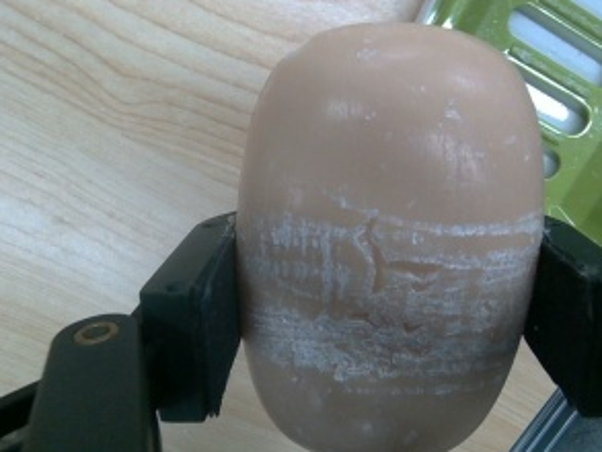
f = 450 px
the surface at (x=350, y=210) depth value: 2.6 inches
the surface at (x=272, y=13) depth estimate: 5.8 inches
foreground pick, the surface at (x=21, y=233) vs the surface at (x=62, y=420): the surface at (x=62, y=420)
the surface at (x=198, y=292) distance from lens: 2.7 inches
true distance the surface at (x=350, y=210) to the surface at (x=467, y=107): 0.9 inches
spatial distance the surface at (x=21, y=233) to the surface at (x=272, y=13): 4.7 inches
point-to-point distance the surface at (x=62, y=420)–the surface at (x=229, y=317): 1.2 inches
